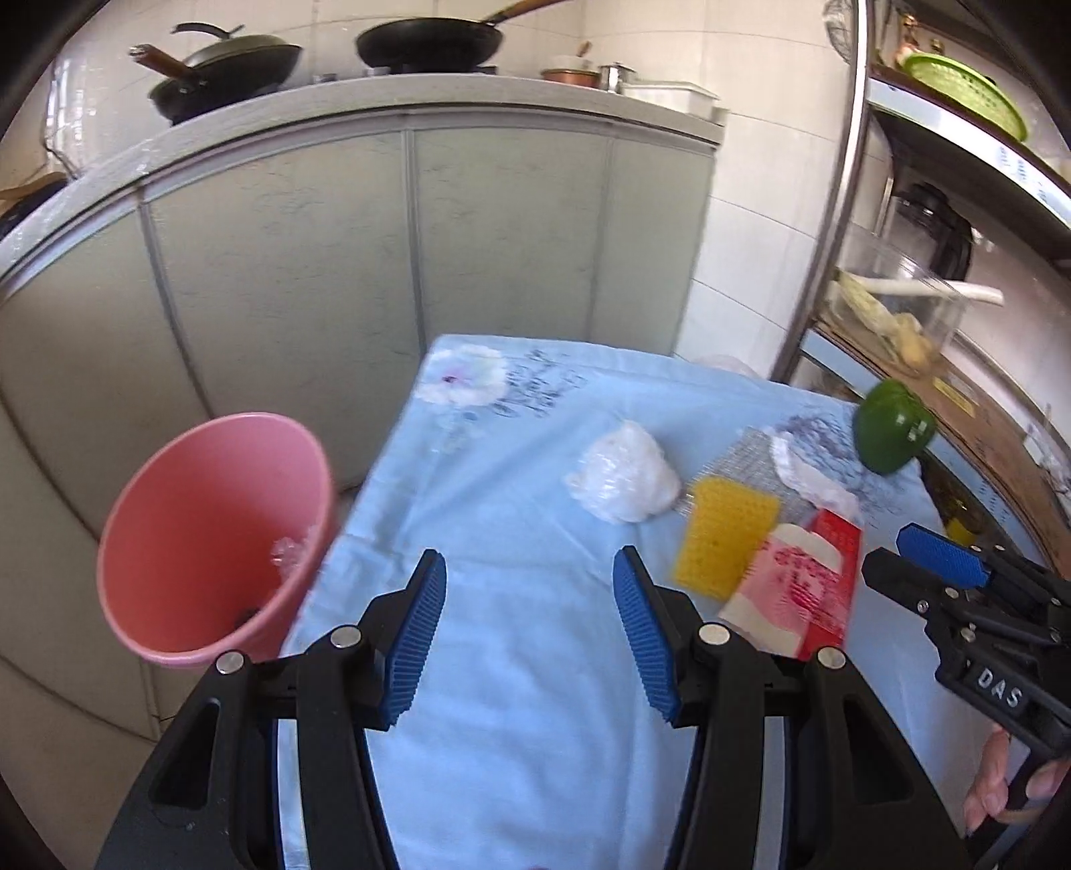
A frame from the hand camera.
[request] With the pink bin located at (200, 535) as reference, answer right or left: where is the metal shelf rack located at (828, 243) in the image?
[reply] right
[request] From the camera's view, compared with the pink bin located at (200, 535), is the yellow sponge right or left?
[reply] right
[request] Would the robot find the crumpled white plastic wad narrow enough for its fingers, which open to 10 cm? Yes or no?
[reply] Yes.
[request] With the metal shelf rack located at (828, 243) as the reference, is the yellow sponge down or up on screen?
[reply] down
